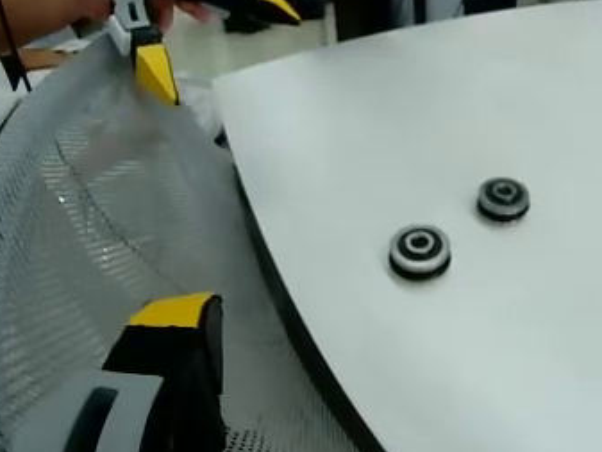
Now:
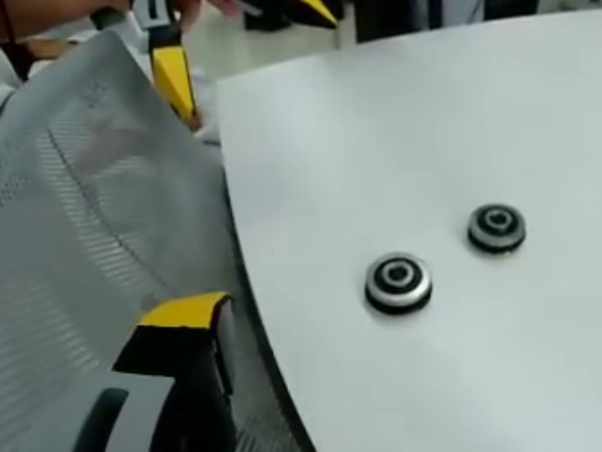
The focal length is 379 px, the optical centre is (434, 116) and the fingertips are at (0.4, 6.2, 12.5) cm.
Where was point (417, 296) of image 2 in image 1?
[438, 262]
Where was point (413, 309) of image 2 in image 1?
[436, 275]
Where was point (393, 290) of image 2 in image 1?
[416, 257]
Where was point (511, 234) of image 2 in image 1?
[517, 204]
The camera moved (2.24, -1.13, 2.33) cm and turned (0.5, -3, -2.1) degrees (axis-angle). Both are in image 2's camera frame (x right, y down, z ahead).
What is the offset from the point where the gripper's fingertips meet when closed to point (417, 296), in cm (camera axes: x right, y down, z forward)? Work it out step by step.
In image 1: (438, 262)
Lens distortion: too large to triangulate
Depth: about 21.3 cm
Right of the camera: about -1.1 cm
Down from the camera: about 11.0 cm
Offset = (right, down, depth) - fingertips = (-1.1, 11.0, 21.3) - (0.4, 6.2, 12.5) = (-1.5, 4.8, 8.8) cm
Is that point where the fingertips would close? no
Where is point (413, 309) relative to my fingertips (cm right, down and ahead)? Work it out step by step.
In image 1: (436, 275)
Lens distortion: noticeable, but triangulation still works here
Without the rotation = (436, 275) rotated by (-0.5, 3, 2.1) degrees = (450, 279)
Shift in x = 450 - 413 = 37 px
Pixels from centre = 450 - 434 = 16 px
Depth = (focal length * move right - pixels from centre * move ahead) / shift = (379 * 2.24 - 16 * 2.33) / 37 = (848.96 - 37.28) / 37 = 811.68 / 37 = 21.9 cm
Right of the camera: about -1.4 cm
Down from the camera: about 12.4 cm
Offset = (right, down, depth) - fingertips = (-1.4, 12.4, 21.9) - (0.4, 6.2, 12.5) = (-1.8, 6.2, 9.4) cm
Is that point where the fingertips would close? no
